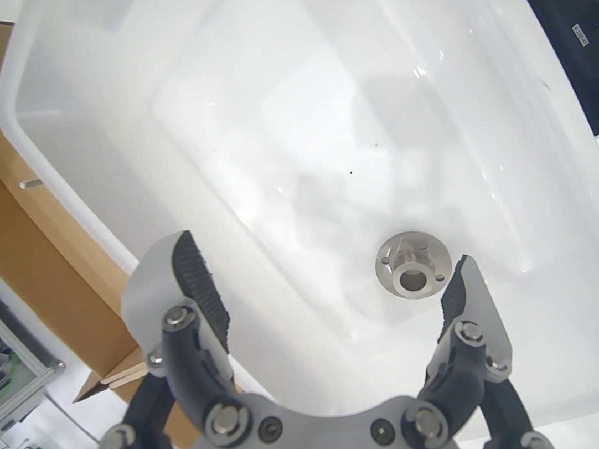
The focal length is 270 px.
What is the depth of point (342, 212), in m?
0.203
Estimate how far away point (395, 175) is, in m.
0.182
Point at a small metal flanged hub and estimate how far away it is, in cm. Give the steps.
Position in the image: (414, 267)
Opposite edges: (414, 231), (414, 298)
Span in the image = 298 - 231 = 67 px
Physical span ≈ 4.9 cm
Distance from the camera = focal length · physical span / span in the image = 270 · 4.9 / 67 = 19.7 cm
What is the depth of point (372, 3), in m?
0.144
